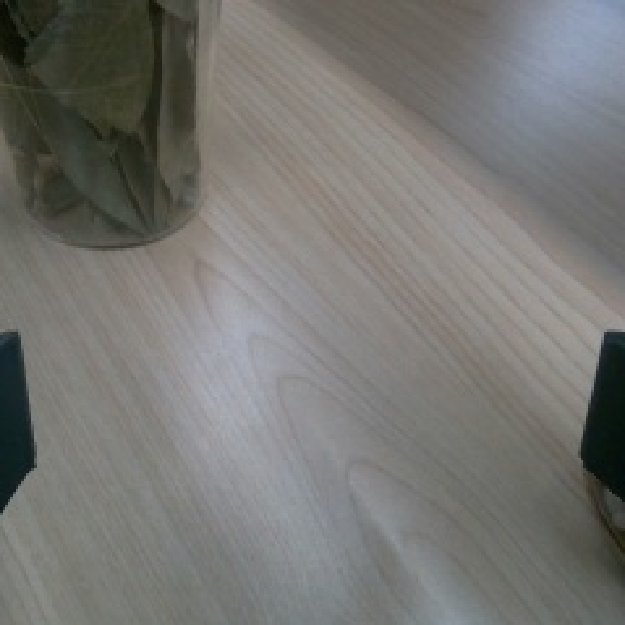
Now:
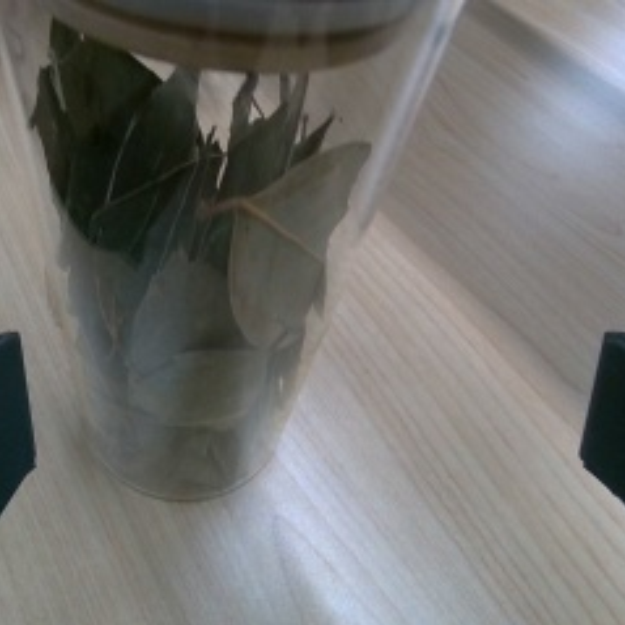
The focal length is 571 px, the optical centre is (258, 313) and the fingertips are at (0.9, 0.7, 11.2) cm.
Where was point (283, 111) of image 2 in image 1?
out of view
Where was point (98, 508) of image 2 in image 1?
[24, 257]
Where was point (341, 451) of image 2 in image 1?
[263, 213]
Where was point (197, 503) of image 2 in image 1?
[120, 250]
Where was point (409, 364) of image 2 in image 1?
[332, 151]
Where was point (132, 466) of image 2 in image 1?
[56, 221]
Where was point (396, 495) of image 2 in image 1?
[317, 247]
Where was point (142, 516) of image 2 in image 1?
[68, 263]
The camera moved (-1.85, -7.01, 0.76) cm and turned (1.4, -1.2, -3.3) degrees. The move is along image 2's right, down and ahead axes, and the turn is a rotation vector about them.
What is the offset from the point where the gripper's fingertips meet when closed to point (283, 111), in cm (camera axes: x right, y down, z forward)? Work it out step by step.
Match in image 1: out of view, so can't triangulate
Depth by eye ~ 8.9 cm
Right of the camera = (x - centre x) * depth / focal length = (283 - 258) * 8.9 / 571 = 0.4 cm
Down from the camera = (y - centre y) * depth / focal length = (111 - 313) * 8.9 / 571 = -3.1 cm
Offset = (right, down, depth) - fingertips = (0.4, -3.1, 8.9) - (0.9, 0.7, 11.2) = (-0.5, -3.8, -2.3) cm
Between the fingers? no
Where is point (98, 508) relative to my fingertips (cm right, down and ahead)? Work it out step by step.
Match in image 1: (24, 257)
Lens distortion: small
With the camera's turn undone = (24, 257) rotated by (-1.4, 1.2, 3.3) degrees = (42, 259)
Parallax in y = 259 - 508 = -249 px
Pixels from centre = 259 - 313 = -54 px
Depth = (focal length * move down - pixels from centre * move ahead) / parallax = (571 * (-7.01) - (-54) * 0.76) / (-249) = (-4002.71 - (-41.04)) / (-249) = -3961.67 / (-249) = 15.9 cm
Right of the camera = (x - centre x) * depth / focal length = (98 - 258) * 15.9 / 571 = -4.5 cm
Down from the camera = (y - centre y) * depth / focal length = (508 - 313) * 15.9 / 571 = 5.4 cm
Offset = (right, down, depth) - fingertips = (-4.5, 5.4, 15.9) - (0.9, 0.7, 11.2) = (-5.4, 4.7, 4.7) cm
Between the fingers? no
